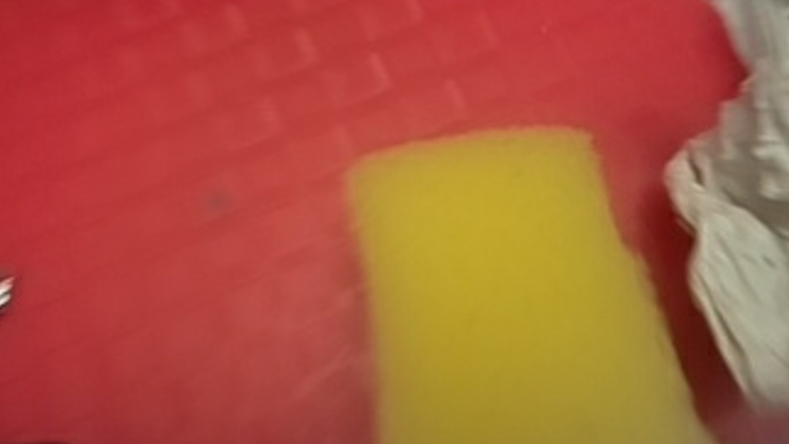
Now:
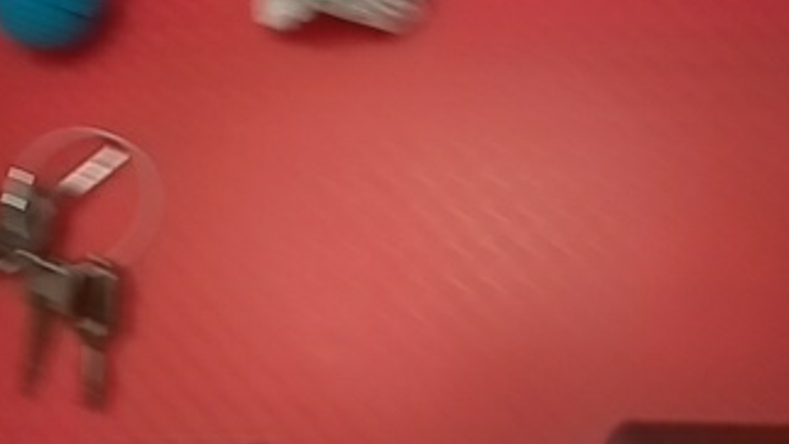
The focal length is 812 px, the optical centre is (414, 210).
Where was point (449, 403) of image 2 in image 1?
out of view
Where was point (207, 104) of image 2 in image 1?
[342, 165]
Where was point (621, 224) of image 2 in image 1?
out of view
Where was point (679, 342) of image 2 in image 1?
out of view
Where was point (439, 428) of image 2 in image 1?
out of view
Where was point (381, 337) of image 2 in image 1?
out of view
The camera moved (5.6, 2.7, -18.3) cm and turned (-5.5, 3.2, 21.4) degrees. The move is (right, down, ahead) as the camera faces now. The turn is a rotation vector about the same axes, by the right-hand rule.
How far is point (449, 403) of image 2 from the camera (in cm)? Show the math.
Same point in image 1: out of view, so can't triangulate
Depth by eye ≈ 27.6 cm
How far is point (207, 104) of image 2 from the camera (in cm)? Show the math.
Same point in image 1: (342, 165)
Lens distortion: small
Without the rotation = (342, 165) rotated by (5.5, -3.2, -21.4) degrees = (270, 126)
Shift in x = 270 - 207 = 63 px
Pixels from centre = 270 - 414 = -144 px
Depth = (focal length × move right - pixels from centre × move ahead) / shift = (812 × 5.6 - (-144) × (-18.3)) / 63 = (4547.2 - 2635.2) / 63 = 1912 / 63 = 30.3 cm
